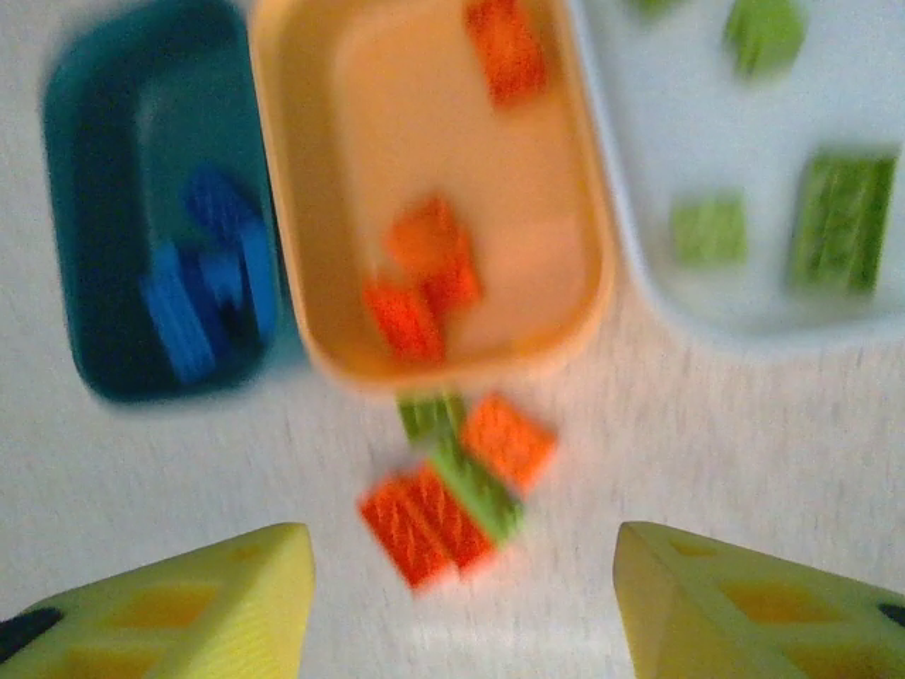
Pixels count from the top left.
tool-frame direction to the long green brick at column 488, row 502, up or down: down
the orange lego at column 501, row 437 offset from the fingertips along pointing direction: 180 millimetres
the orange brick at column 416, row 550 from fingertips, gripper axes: left by 24 millimetres, down by 175 millimetres, forward by 165 millimetres
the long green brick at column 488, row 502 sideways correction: right by 16 millimetres
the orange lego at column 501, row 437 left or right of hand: right
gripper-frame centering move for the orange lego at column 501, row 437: right by 23 millimetres, down by 106 millimetres
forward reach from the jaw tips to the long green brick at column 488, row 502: 159 millimetres
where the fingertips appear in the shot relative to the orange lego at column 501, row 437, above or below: below
